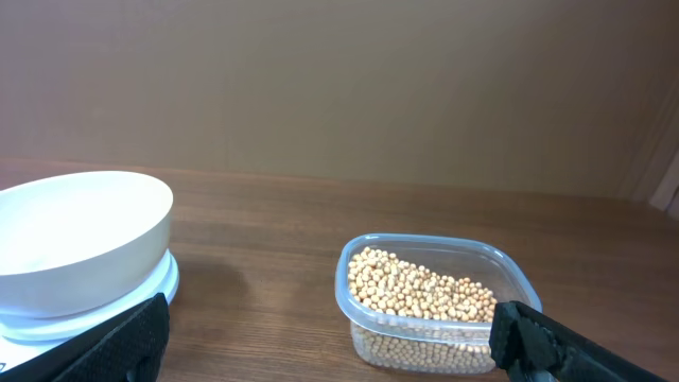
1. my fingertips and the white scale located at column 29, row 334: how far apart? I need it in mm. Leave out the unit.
294
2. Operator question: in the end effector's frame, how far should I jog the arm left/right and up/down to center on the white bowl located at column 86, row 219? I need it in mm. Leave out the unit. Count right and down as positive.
-266, 106
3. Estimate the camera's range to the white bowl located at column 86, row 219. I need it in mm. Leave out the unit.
361
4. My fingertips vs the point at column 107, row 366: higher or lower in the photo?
higher
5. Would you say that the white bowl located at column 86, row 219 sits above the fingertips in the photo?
yes
